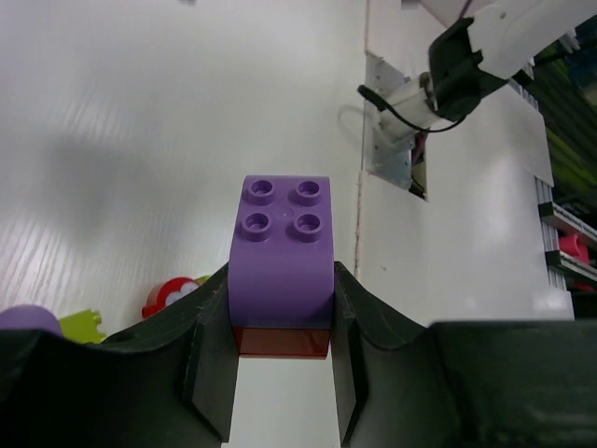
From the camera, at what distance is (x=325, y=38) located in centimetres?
49.8

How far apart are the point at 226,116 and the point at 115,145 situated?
0.12 m

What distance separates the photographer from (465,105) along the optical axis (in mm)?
420

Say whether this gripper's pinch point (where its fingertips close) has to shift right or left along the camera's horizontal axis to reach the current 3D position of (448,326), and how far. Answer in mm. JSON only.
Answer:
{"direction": "right", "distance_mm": 22}

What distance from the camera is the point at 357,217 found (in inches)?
17.76

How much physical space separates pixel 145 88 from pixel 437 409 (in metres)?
0.36

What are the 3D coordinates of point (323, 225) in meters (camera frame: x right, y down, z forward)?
(0.007, 0.000, 0.121)

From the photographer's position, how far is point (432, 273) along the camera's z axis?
0.50m

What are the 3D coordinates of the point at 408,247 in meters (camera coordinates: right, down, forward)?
(0.141, 0.031, 0.485)

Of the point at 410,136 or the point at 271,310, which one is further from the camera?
the point at 410,136

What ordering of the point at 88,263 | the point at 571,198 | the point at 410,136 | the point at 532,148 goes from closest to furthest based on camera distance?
the point at 88,263
the point at 410,136
the point at 532,148
the point at 571,198

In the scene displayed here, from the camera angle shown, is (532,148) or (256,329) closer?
(256,329)

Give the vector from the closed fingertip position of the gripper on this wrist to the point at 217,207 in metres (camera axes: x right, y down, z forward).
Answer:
(-0.073, -0.034, 0.196)

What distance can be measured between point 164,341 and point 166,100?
319 mm

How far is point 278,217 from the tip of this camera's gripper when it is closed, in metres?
0.03

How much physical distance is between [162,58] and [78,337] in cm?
25.9

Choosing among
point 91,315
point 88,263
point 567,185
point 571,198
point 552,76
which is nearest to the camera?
point 91,315

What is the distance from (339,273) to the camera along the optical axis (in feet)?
0.41

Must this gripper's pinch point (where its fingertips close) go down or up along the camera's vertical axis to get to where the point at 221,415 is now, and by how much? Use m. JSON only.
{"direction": "down", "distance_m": 0.036}

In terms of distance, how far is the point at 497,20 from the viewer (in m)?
0.36

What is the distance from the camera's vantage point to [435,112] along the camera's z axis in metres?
0.45

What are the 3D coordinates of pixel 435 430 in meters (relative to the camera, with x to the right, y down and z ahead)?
(0.015, 0.024, 0.042)

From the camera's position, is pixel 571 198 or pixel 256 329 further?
pixel 571 198

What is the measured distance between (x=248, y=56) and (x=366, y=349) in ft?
1.35

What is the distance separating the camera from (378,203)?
472mm

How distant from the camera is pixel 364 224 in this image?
450 millimetres

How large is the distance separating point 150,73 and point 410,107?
311 mm
